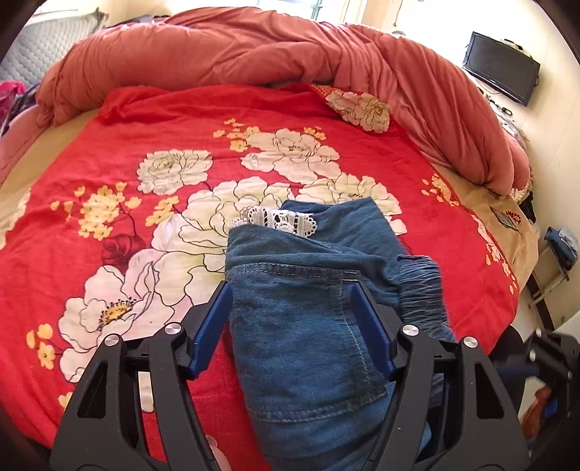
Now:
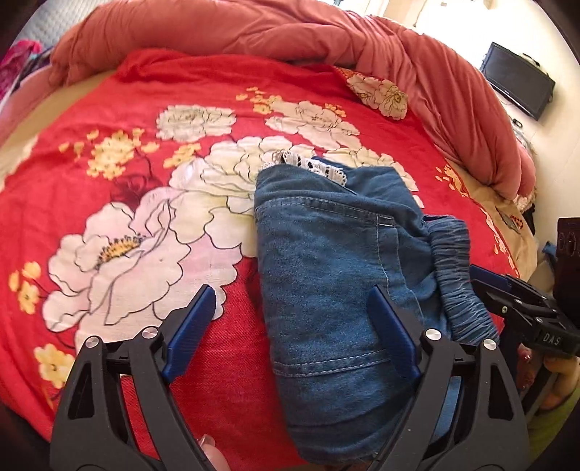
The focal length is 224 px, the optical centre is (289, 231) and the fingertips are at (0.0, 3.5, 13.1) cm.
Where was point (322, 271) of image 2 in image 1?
[281, 335]
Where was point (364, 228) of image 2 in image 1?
[327, 286]
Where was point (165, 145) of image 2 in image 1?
[147, 199]
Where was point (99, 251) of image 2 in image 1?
[99, 315]
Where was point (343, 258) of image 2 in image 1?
[303, 319]
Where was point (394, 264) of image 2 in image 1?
[358, 319]
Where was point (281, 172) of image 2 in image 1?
[247, 233]
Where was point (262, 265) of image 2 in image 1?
[232, 329]
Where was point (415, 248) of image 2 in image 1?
[382, 301]
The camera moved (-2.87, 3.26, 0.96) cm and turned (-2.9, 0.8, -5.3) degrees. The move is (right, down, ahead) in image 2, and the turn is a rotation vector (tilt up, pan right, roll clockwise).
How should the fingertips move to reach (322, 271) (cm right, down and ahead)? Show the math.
Match in image 1: (281, 335)
Lens distortion: small
Corrected for the turn = (281, 335) rotated by (2.9, -0.8, 5.3) degrees = (269, 320)
Parallax in x = 269 - 322 = -53 px
Pixels from centre = 269 - 289 = -20 px
Depth = (focal length · move right - pixels from centre · move ahead) / parallax = (224 · (-2.87) - (-20) · 0.96) / (-53) = (-642.88 - (-19.2)) / (-53) = -623.68 / (-53) = 11.8 cm
Right of the camera = (x - centre x) · depth / focal length = (322 - 289) · 11.8 / 224 = 1.7 cm
Down from the camera = (y - centre y) · depth / focal length = (271 - 231) · 11.8 / 224 = 2.1 cm
From the fingertips = (right, down, depth) - fingertips = (1.7, 2.1, 11.8) - (0.0, 3.5, 13.1) = (1.7, -1.4, -1.3) cm
Between the fingers? maybe
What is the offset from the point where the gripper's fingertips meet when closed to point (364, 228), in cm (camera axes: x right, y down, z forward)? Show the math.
Match in image 1: (327, 286)
Lens distortion: small
Corrected for the turn = (327, 286) rotated by (2.9, -0.8, 5.3) degrees = (319, 277)
Parallax in y = 277 - 228 = 49 px
Pixels from centre = 277 - 231 = 46 px
Depth = (focal length · move down - pixels from centre · move ahead) / parallax = (224 · 3.26 - 46 · 0.96) / 49 = (730.24 - 44.16) / 49 = 686.08 / 49 = 14.0 cm
Right of the camera = (x - centre x) · depth / focal length = (364 - 289) · 14.0 / 224 = 4.7 cm
Down from the camera = (y - centre y) · depth / focal length = (228 - 231) · 14.0 / 224 = -0.2 cm
From the fingertips = (right, down, depth) - fingertips = (4.7, -0.2, 14.0) - (0.0, 3.5, 13.1) = (4.7, -3.7, 0.9) cm
Between the fingers? no
